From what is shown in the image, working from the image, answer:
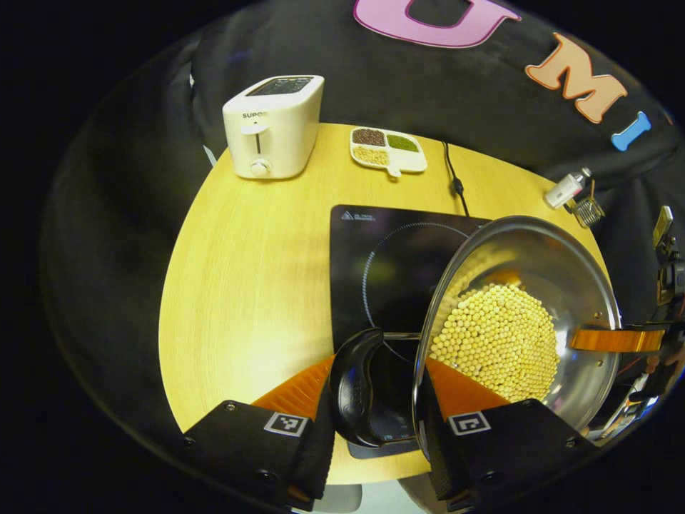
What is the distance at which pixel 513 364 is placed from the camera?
6.61 inches

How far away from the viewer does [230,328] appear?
0.24m

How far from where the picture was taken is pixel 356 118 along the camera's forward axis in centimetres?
45.0

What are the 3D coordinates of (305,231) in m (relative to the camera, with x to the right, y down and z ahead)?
(-0.052, -0.039, 0.311)

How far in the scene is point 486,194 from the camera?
0.42 m

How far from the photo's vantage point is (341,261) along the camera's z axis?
0.25 metres

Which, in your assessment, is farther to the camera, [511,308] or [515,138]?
[515,138]

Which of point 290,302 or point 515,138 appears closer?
point 290,302

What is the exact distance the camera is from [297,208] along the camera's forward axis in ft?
1.08

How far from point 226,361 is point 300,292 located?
0.14 metres

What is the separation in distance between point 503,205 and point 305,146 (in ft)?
1.43

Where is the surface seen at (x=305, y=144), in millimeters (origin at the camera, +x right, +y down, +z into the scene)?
(-65, -200, 319)

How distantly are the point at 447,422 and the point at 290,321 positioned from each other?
220 millimetres

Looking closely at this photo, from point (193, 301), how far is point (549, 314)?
0.46 meters

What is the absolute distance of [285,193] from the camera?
0.34 m

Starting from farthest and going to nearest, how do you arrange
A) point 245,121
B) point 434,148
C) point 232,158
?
1. point 434,148
2. point 232,158
3. point 245,121

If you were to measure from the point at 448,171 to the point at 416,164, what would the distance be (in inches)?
3.44

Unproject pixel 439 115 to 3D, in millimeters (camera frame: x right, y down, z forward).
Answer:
(210, -387, 407)

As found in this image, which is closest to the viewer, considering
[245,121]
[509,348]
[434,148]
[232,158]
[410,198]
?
[509,348]

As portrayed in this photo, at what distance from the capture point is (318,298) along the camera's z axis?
269 mm

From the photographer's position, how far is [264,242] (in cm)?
29.6

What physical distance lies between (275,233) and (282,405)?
259 mm

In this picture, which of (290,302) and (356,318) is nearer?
(356,318)
